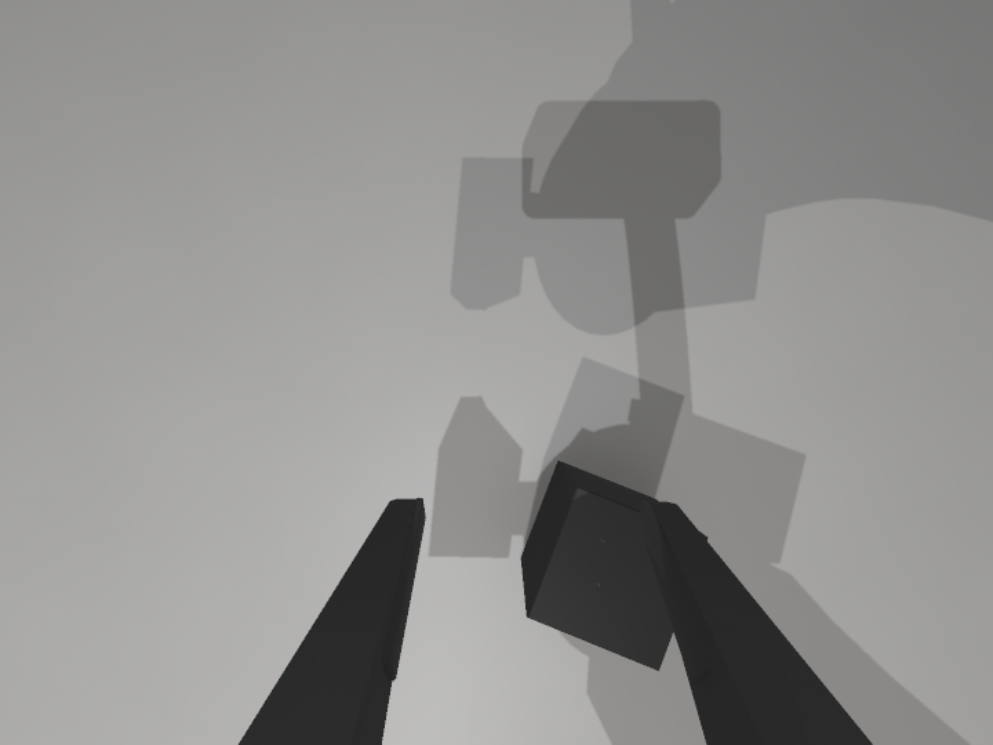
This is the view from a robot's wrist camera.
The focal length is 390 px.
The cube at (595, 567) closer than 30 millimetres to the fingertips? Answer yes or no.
no

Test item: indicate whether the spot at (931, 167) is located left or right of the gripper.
right

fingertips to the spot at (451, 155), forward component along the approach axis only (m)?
0.149 metres

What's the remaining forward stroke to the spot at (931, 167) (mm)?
143 millimetres

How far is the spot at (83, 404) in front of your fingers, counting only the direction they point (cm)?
7.7 centimetres

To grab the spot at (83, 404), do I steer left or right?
left

